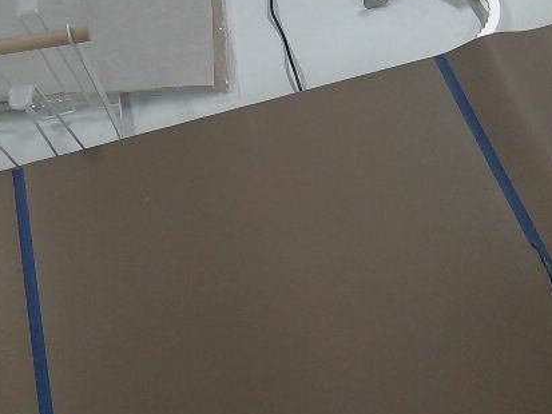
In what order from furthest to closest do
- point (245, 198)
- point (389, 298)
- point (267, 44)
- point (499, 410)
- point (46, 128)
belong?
point (267, 44) > point (46, 128) > point (245, 198) > point (389, 298) > point (499, 410)

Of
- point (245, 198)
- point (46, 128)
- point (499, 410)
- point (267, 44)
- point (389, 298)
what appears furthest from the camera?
point (267, 44)

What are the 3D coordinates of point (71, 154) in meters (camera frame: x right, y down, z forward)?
(-0.184, -0.048, 0.559)

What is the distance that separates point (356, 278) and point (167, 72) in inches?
13.72

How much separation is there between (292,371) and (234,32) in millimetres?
433

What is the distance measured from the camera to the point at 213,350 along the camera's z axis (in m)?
0.480

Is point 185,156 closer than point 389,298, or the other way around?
point 389,298

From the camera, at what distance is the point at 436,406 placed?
0.457m

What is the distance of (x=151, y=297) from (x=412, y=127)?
0.271 metres

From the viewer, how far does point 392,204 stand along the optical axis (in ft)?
1.725

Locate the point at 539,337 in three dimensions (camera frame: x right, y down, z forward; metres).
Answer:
(0.200, 0.099, 0.476)

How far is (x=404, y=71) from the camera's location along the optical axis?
582 mm

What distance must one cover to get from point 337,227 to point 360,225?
0.019 m

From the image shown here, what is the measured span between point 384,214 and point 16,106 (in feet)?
1.060

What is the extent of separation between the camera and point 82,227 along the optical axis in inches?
20.77

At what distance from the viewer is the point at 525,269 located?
0.498m

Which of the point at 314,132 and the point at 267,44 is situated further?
the point at 267,44

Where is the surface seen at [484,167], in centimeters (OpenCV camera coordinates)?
(18.0, -3.4, 53.8)

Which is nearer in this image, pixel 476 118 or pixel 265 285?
pixel 265 285

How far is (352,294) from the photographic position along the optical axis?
0.495 meters

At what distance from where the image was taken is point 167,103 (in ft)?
2.295

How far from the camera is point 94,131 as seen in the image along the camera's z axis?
681 mm

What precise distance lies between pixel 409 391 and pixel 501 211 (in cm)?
17.1
